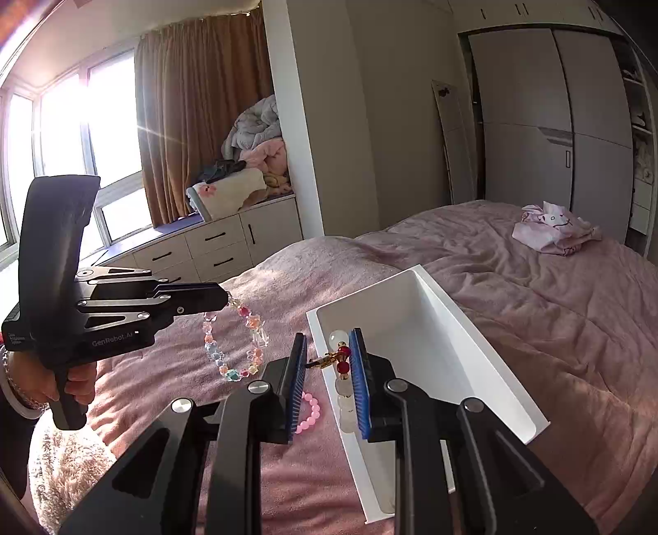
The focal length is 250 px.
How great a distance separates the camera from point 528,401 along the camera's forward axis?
0.16m

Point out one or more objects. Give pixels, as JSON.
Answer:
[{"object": "white bracelet", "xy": [344, 395]}]

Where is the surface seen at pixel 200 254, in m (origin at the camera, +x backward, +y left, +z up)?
(-1.376, 0.772, 0.117)

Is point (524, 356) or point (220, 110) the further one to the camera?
point (220, 110)

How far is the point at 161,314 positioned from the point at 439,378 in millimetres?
344

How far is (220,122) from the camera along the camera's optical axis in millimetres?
1540

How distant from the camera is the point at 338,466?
0.24 meters

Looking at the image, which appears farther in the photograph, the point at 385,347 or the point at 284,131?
the point at 284,131

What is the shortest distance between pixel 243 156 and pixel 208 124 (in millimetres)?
530

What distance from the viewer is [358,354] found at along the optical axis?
0.334 feet

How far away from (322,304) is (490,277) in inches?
15.68

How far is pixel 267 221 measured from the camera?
1507 mm

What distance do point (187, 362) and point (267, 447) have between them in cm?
23.7

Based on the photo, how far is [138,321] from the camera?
109 mm

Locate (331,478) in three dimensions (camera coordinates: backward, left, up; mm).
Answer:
(-232, -3, -247)

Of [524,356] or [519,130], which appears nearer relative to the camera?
[524,356]

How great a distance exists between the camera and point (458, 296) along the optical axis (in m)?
0.47

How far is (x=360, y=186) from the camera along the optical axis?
1.37 m
